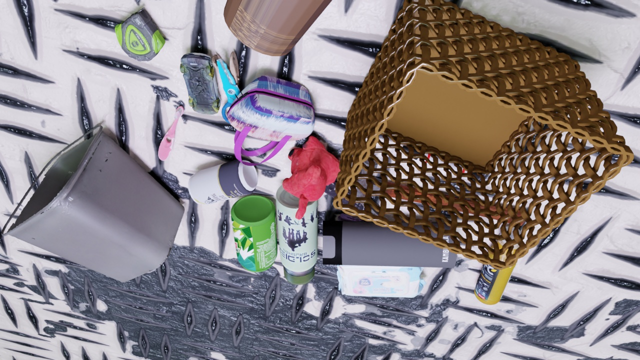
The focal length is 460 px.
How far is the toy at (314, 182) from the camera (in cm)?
75.7
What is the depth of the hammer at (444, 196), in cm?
80.6
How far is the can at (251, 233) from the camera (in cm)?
89.2
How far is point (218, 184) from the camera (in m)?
0.79
